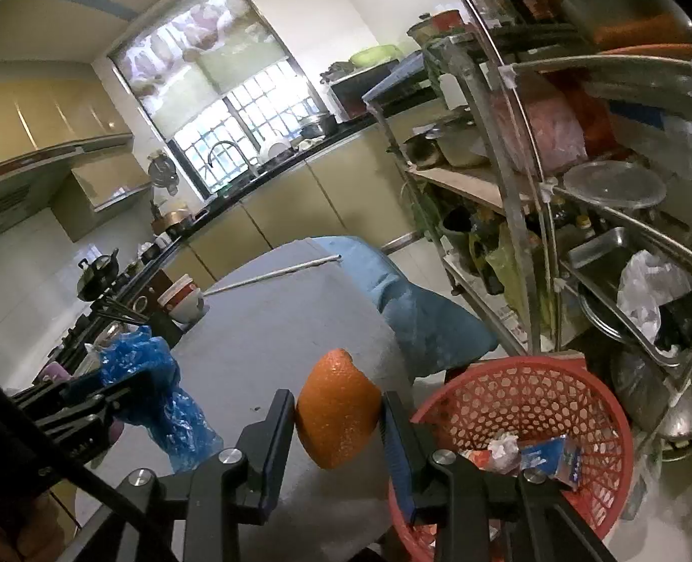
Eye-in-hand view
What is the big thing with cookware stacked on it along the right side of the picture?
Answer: It is a metal shelving rack.
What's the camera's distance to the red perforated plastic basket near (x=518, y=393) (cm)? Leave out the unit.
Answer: 30.3
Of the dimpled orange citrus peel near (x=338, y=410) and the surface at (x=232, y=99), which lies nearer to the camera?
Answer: dimpled orange citrus peel near (x=338, y=410)
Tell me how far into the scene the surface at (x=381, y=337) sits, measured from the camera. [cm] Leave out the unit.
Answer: 34.6
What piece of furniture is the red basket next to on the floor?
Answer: The red basket is next to the grey table and the metal shelving rack.
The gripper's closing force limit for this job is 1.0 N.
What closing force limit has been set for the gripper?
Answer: The closing force limit is set to 1.0 N.
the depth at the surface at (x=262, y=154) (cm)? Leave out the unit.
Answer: 162.9
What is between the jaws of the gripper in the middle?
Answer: A piece of orange peel
